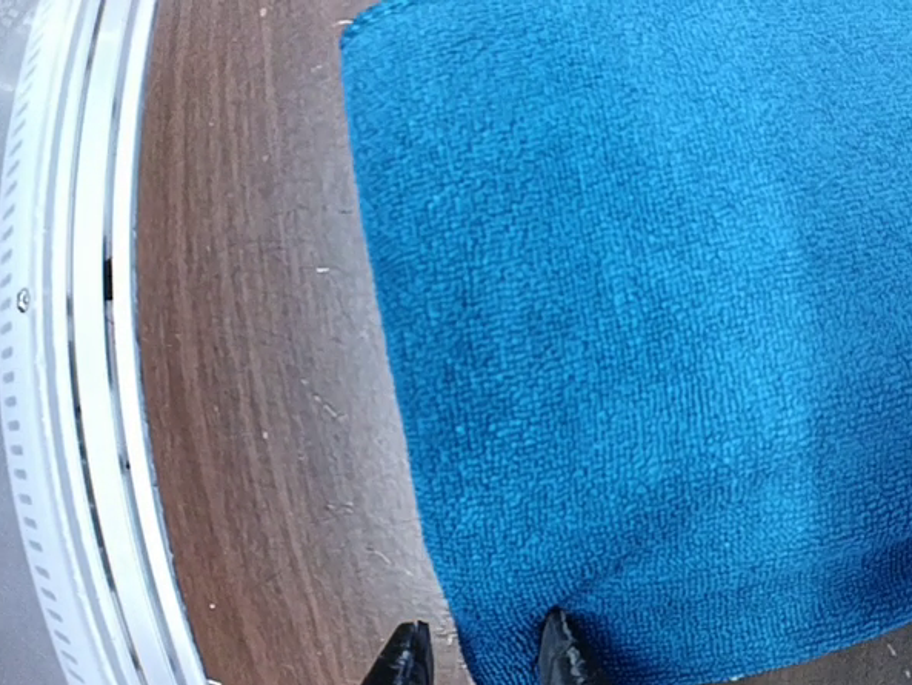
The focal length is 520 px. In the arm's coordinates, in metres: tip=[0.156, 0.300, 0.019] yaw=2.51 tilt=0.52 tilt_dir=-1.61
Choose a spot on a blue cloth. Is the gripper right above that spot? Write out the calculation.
Blue cloth: at (663, 227)
Going straight down, the gripper lands at: (497, 629)
Offset right in the image ≈ 0.033 m
Offset up in the image ≈ 0.080 m
Image right, in the arm's axes = (cos(yaw), sin(yaw)) = (cos(2.51), sin(2.51)) = (-0.807, 0.590)
Image up, in the arm's axes = (-sin(yaw), cos(yaw)) = (-0.590, -0.807)
Move = offset right × image right + offset up × image up = 0.033 × (-0.807, 0.590) + 0.080 × (-0.590, -0.807) = (-0.074, -0.045) m
Target = tip + move = (0.156, 0.300) + (-0.074, -0.045) = (0.082, 0.255) m
Distance to move = √((-0.074)² + (-0.045)²) = 0.087 m
Lined up (within 0.02 m)? 0.087 ≥ 0.02, so no
